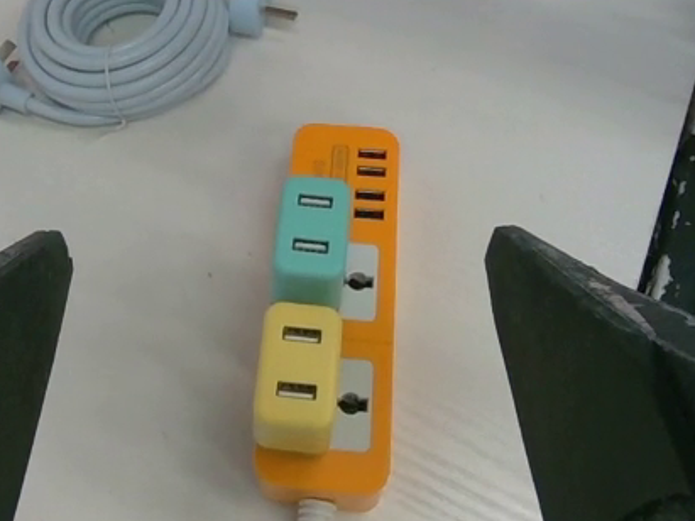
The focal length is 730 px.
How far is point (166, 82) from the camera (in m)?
0.358
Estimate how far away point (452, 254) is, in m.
0.335
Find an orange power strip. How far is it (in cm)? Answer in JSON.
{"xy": [337, 151], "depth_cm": 33.0}
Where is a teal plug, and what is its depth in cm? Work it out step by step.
Pixel: (313, 230)
Edge pixels: (275, 236), (348, 245)
Span in the image = √((348 − 275)² + (245 − 236)²) = 74 px
Actual span ≈ 2.5 cm
Distance = focal length × actual span ÷ span in the image = 730 × 2.5 ÷ 74 = 24.7 cm
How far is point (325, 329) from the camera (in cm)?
23.6
